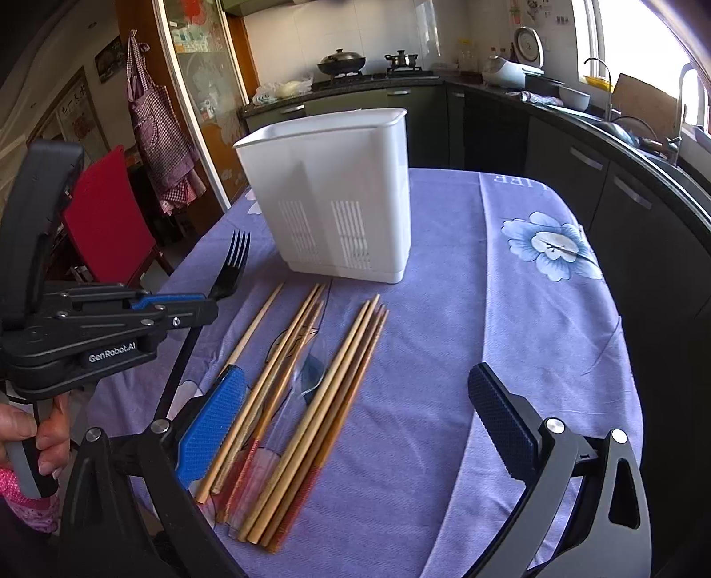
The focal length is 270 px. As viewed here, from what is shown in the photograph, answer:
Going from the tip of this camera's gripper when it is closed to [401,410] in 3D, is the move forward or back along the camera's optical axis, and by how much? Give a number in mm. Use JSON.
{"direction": "forward", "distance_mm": 55}

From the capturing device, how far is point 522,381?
0.578 feet

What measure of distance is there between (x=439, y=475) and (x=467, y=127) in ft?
5.014

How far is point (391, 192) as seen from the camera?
190 mm

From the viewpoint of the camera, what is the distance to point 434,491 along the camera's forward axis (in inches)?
5.49

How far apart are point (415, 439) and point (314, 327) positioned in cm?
13.4

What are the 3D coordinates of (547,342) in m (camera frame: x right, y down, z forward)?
(0.169, 0.042, 0.192)

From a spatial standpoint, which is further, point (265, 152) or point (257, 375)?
point (257, 375)

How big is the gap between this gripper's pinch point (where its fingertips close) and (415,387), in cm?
8.7

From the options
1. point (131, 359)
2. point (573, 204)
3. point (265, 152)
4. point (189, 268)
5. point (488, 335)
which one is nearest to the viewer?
point (131, 359)

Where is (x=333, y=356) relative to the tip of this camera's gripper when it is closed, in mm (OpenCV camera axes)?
(-17, 16, 95)

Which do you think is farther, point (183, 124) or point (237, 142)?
point (183, 124)

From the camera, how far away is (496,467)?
0.140 metres

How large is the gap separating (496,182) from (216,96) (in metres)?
1.494

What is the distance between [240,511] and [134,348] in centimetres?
14.6

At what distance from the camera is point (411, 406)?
0.185 meters

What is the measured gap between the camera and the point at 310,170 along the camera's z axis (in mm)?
192

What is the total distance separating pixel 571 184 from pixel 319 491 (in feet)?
2.940

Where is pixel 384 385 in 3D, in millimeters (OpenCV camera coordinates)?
(24, 70, 200)

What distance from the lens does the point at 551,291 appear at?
226 millimetres

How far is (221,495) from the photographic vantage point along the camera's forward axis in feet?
0.491

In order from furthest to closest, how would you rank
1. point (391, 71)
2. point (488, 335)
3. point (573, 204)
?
point (391, 71), point (573, 204), point (488, 335)

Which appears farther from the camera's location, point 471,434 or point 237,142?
point 237,142

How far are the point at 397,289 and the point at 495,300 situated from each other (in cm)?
9.6

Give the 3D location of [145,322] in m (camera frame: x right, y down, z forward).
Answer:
(-0.101, 0.014, 0.105)

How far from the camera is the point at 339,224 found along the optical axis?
0.748 feet

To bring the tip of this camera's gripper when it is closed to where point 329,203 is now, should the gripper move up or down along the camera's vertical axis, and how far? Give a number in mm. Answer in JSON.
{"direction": "up", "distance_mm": 109}
